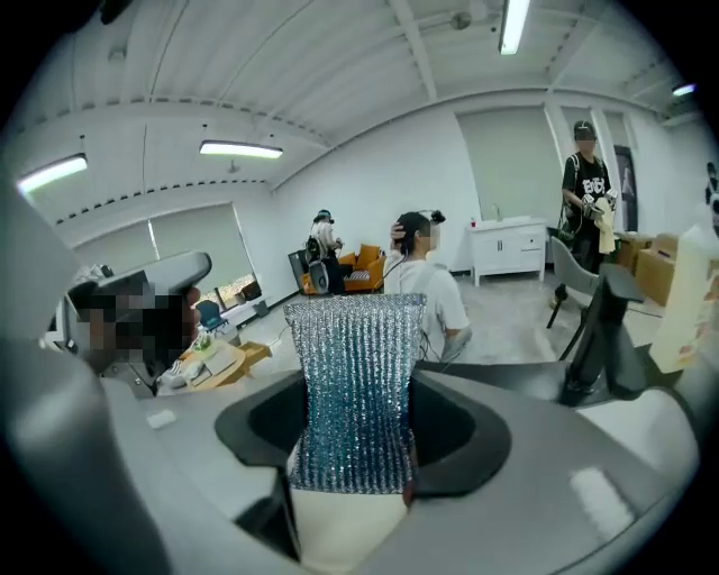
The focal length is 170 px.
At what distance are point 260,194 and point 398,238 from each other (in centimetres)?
394.7

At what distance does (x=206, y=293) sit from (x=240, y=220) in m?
1.623

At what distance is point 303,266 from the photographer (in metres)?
3.619

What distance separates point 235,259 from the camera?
3.012m

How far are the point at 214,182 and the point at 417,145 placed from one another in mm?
3593

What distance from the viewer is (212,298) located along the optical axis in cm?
262.2

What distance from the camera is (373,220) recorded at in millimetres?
2861

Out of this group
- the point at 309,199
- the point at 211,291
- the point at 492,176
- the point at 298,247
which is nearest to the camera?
the point at 492,176

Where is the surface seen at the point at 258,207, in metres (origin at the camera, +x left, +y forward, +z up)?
(2.260, 3.288, 1.801)

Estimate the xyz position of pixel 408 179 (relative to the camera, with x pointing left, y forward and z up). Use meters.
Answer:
(-0.754, 2.315, 1.673)

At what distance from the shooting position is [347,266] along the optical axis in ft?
9.647

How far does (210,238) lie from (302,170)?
7.545 ft

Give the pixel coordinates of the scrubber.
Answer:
[354, 389]

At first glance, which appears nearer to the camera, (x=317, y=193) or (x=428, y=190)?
(x=428, y=190)

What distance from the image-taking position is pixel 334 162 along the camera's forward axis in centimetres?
270.6

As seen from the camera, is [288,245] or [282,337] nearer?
[282,337]

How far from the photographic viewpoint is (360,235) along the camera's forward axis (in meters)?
3.097

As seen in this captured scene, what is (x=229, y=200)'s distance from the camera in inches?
107.75
